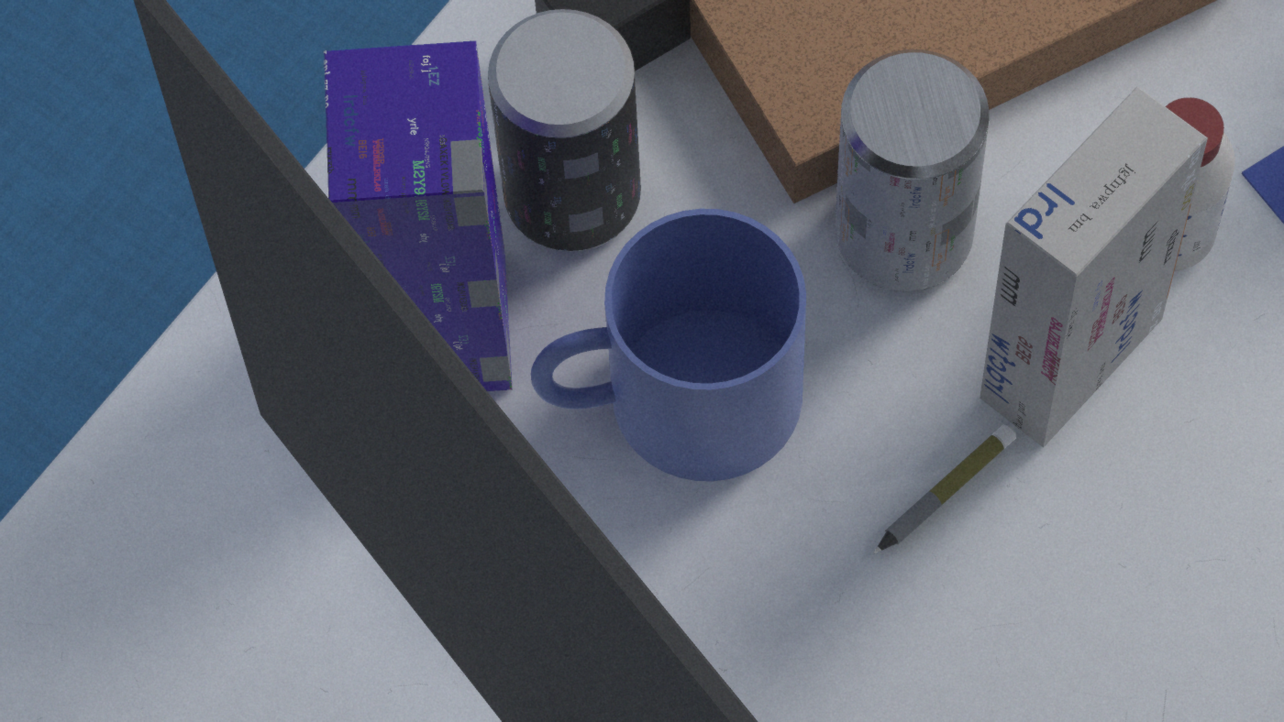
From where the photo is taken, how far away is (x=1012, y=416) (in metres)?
1.622

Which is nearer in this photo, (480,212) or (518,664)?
(518,664)

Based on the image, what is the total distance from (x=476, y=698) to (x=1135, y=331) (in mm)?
348

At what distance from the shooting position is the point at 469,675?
4.716ft

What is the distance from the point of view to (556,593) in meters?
1.175

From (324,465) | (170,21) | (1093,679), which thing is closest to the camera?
(170,21)

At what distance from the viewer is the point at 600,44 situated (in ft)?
5.185

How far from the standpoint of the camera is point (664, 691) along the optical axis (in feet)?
3.671

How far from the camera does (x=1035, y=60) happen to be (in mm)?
1678

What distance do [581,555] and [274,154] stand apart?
0.172 meters

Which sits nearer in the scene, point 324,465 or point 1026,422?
point 324,465

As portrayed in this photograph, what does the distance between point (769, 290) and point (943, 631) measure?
175 millimetres

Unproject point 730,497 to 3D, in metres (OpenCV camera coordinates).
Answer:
(0.041, 0.063, 1.618)

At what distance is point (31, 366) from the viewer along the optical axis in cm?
250.3

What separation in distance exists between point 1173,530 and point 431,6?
1144 mm

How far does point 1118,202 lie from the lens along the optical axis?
1.475 m

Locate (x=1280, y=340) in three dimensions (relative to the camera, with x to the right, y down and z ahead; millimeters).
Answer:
(299, -10, 1644)
